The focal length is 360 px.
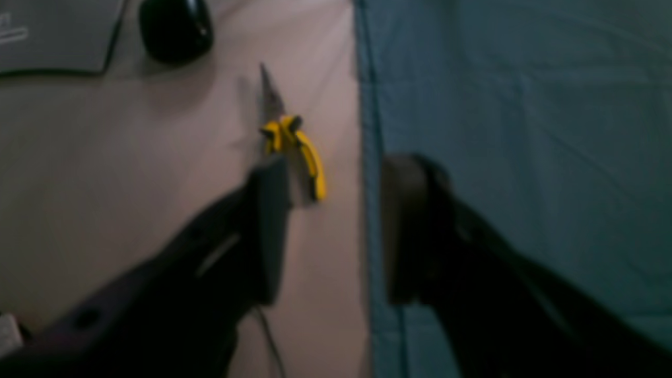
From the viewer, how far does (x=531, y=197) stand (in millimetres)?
333

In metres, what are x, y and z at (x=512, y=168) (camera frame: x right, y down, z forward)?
(0.170, -0.019, 0.342)

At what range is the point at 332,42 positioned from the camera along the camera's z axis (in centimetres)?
39.4

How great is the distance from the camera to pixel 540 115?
0.351 metres

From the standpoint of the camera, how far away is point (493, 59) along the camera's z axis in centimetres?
37.1

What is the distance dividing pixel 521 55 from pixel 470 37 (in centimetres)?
5.4

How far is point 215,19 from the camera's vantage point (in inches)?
16.41

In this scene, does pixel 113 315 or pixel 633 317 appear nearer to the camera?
pixel 113 315

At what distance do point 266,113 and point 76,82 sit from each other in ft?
0.756

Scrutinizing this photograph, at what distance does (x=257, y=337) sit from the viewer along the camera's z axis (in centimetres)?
32.8

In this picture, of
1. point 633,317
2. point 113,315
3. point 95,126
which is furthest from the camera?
point 95,126

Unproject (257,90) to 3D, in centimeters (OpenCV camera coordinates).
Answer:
(-8.3, -10.4, 39.0)

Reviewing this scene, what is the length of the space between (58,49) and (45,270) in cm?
25.3

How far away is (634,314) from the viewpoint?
298 millimetres

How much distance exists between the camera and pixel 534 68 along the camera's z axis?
0.364 meters

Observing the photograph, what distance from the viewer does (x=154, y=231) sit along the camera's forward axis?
364 mm

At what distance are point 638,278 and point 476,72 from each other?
24.3 centimetres

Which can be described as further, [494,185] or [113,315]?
[494,185]

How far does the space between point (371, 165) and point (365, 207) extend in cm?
4.2

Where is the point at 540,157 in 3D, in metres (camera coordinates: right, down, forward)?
(0.197, -0.030, 0.341)

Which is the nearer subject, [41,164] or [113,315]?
[113,315]

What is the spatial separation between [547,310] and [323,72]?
36.1 cm

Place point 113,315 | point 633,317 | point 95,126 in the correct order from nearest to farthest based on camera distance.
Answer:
point 113,315, point 633,317, point 95,126
